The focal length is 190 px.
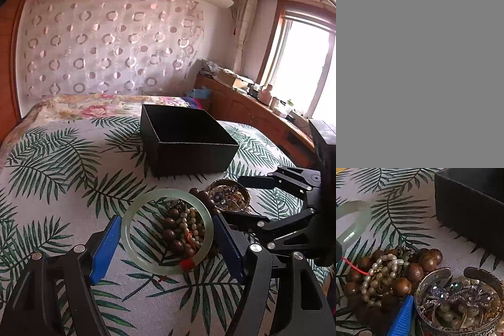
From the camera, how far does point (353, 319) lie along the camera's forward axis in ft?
0.460

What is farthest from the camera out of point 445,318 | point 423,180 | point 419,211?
point 423,180

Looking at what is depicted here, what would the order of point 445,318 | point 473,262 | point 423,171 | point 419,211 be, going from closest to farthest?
point 445,318
point 473,262
point 419,211
point 423,171

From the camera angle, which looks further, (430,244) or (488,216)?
(430,244)

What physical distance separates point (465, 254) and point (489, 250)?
0.022m

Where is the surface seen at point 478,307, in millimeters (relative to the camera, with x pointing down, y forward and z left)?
(35, 112, -35)

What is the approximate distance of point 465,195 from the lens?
14.6cm

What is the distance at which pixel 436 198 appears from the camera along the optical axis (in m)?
0.181

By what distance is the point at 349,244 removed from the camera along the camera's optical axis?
0.116 meters

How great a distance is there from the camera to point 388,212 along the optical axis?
0.224m

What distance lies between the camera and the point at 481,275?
0.424ft

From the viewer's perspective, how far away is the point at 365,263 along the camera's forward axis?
0.161m

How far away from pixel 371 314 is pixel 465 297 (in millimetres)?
70

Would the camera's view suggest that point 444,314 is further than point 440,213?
No

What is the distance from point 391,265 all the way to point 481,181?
0.489ft

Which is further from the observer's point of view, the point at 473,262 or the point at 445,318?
the point at 473,262

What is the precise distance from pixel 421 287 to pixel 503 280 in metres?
0.070

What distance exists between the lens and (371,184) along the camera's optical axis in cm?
27.9

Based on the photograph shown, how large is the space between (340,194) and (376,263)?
0.184 meters

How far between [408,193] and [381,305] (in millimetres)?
163

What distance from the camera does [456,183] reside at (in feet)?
0.480

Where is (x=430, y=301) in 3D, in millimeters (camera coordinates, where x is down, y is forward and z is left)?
(33, 125, -6)

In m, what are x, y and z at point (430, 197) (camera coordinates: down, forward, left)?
(-0.069, 0.235, -0.011)
